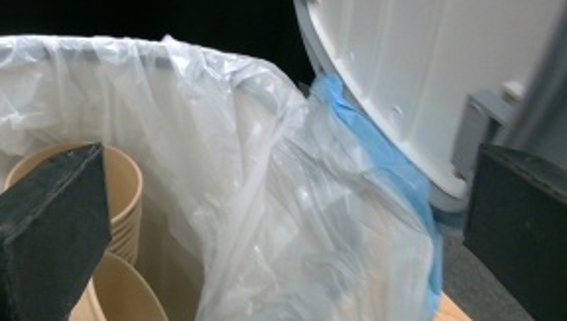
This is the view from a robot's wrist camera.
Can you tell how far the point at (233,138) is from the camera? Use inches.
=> 10 in
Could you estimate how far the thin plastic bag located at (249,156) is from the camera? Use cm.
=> 25 cm
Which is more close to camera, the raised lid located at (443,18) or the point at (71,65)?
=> the raised lid located at (443,18)
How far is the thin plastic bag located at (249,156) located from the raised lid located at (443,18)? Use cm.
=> 14 cm
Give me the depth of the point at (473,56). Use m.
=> 0.13 m
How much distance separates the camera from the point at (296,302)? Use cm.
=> 13 cm
